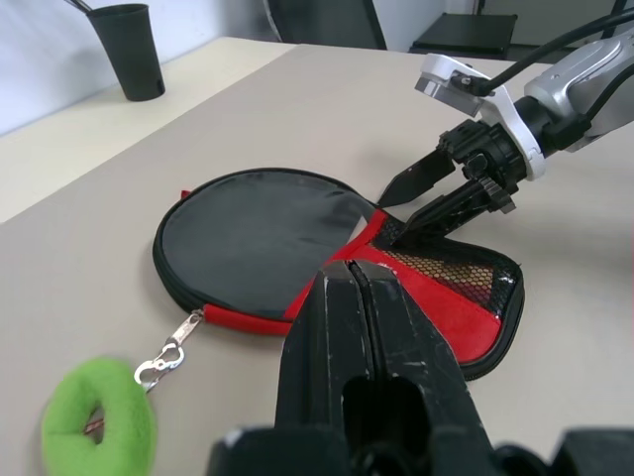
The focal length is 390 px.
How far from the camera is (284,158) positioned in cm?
42.4

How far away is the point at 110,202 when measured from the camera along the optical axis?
1.273ft

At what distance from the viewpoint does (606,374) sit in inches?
8.71

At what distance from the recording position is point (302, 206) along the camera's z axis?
34.2 centimetres

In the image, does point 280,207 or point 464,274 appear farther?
point 280,207

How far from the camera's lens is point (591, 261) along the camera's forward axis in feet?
0.93

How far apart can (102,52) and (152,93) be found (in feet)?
0.34

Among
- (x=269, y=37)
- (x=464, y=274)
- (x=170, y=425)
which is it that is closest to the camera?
(x=170, y=425)

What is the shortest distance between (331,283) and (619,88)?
274 mm

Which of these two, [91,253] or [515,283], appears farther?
[91,253]

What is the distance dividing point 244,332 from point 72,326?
0.12 metres

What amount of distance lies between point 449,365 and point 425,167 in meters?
0.29

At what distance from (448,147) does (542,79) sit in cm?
7.7

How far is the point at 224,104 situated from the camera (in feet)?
1.82

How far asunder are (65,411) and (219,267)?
0.409 feet

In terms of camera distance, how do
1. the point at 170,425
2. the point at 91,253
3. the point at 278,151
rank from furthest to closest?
1. the point at 278,151
2. the point at 91,253
3. the point at 170,425

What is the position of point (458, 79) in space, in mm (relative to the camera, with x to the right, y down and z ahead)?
(97, -110, 266)

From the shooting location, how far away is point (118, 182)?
0.42 m

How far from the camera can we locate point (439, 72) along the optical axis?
10.57 inches

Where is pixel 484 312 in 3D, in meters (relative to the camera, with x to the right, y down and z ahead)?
(0.104, 0.044, 0.240)

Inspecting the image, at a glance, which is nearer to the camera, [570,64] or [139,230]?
[570,64]

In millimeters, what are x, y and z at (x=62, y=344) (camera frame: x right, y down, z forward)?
(-170, 70, 261)

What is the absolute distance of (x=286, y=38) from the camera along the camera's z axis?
0.94 meters
